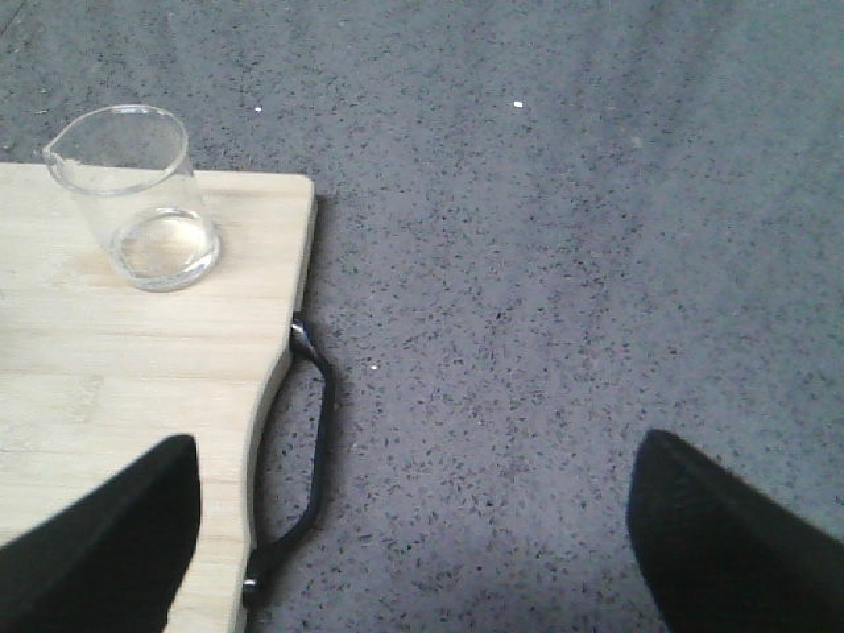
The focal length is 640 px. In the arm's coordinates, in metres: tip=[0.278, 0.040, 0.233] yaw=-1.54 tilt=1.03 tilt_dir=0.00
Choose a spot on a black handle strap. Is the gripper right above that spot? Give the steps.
Black handle strap: at (268, 554)
Spot straight below the gripper: (419, 630)
Error right in the picture ≈ -0.049 m
Error up in the picture ≈ 0.021 m
Picture right, in the arm's axes = (cos(yaw), sin(yaw)) = (cos(-1.54), sin(-1.54)) = (0.031, -1.000)
Picture up, in the arm's axes = (-sin(yaw), cos(yaw)) = (1.000, 0.031)
Move = error right × picture right + error up × picture up = -0.049 × (0.031, -1.000) + 0.021 × (1.000, 0.031) = (0.019, 0.050) m
New position = tip + move = (0.278, 0.040) + (0.019, 0.050) = (0.297, 0.090) m
Length of the move = √(0.019² + 0.050²) = 0.053 m
Lined up (within 0.02 m)? 0.053 ≥ 0.02, so no
